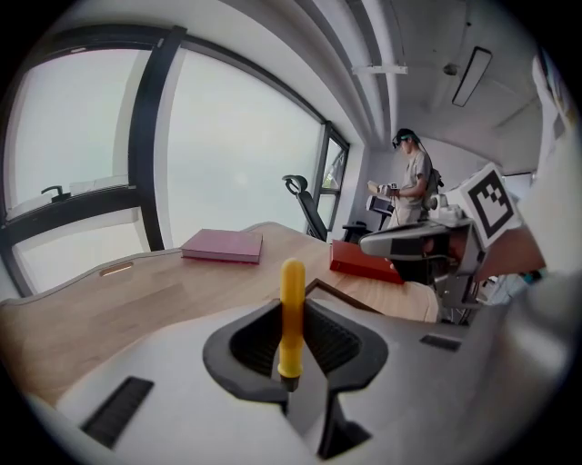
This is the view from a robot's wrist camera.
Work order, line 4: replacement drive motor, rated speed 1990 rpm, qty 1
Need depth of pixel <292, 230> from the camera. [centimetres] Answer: The camera is 67.1 cm from pixel <292, 230>.
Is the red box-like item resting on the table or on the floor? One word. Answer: Table
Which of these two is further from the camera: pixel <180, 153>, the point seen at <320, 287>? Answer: Pixel <180, 153>, it's more distant.
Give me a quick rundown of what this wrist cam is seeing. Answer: A gripper is in the foreground with a yellow stick-like object upright between its black fingers, in front of a wooden table holding a pinkish-purple book-like item and a red one. Large dark-framed windows fill the left side. On the right, a person wearing headgear stands behind some equipment, near a black and white square marker.
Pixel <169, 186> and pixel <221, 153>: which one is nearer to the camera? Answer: It's pixel <169, 186>.
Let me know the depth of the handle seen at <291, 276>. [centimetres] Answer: About 9.9 cm from the camera.
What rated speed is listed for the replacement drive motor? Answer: 1990 rpm
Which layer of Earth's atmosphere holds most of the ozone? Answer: The stratosphere
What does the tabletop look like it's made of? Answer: It looks like light wood or a wood-effect laminate.
